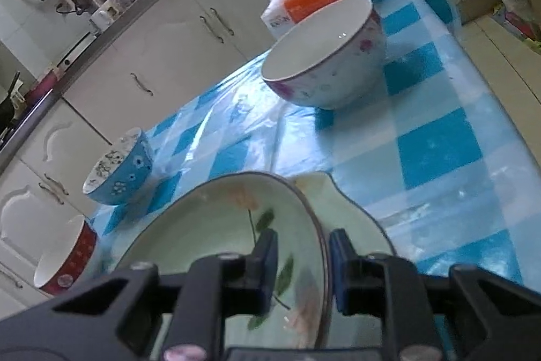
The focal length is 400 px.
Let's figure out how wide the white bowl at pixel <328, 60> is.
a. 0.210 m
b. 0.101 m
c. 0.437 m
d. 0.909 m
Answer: b
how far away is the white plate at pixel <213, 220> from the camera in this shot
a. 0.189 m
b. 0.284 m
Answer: a
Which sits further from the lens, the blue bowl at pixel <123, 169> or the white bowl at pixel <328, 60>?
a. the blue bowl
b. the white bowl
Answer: a
